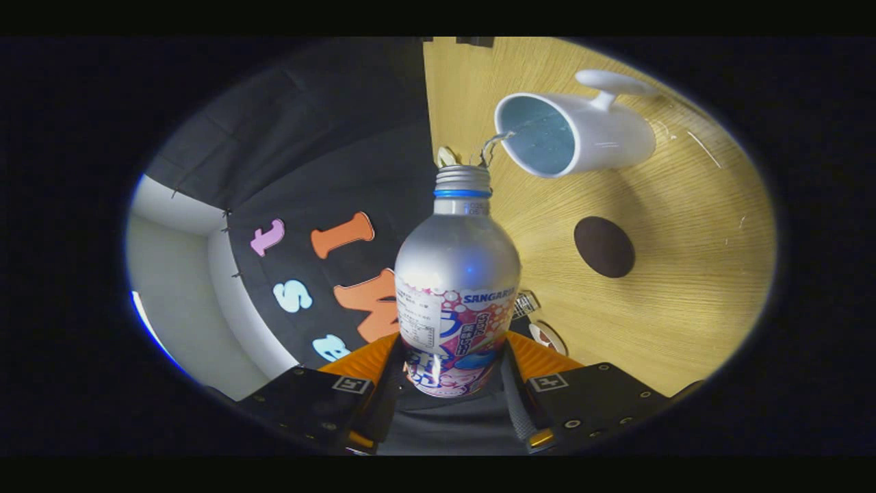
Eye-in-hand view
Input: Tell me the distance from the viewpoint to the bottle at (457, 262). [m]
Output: It's 0.091 m away.
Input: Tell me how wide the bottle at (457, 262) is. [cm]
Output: Just about 5.8 cm.
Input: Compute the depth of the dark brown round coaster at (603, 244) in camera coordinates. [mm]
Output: Roughly 181 mm from the viewpoint.
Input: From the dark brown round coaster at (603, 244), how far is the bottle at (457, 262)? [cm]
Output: Somewhere around 17.9 cm.
